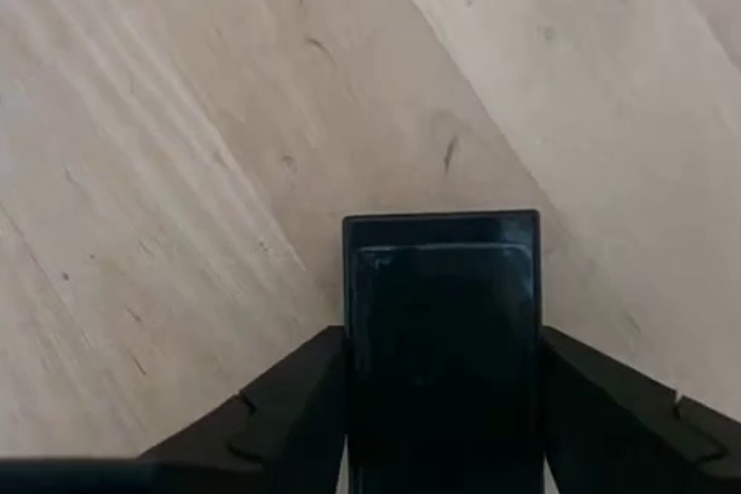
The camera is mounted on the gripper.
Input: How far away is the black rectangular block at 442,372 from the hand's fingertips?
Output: Something like 0.7 in.
